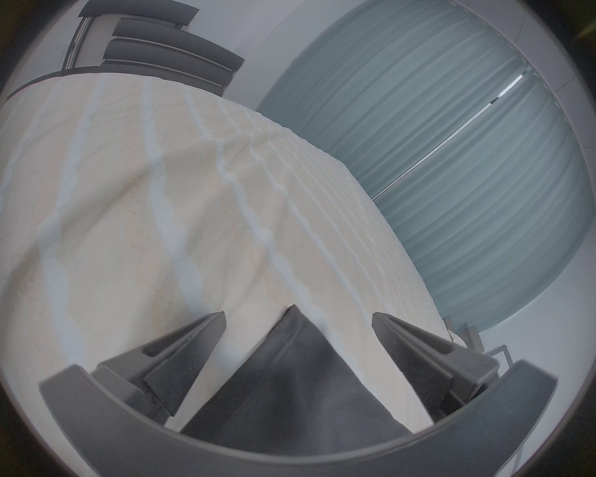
- the point at (250, 315) depth from viewpoint: 9.4 centimetres
- the point at (250, 315) ↔ the point at (320, 300) distance: 7.3 centimetres
- depth of the point at (157, 246): 7.5 centimetres
- the point at (321, 320) distance from lens: 13.0 centimetres
- the point at (411, 120) depth value: 88.0 centimetres
- the point at (290, 170) → the point at (238, 178) length: 13.4 centimetres
- measured depth of the point at (290, 170): 27.2 centimetres
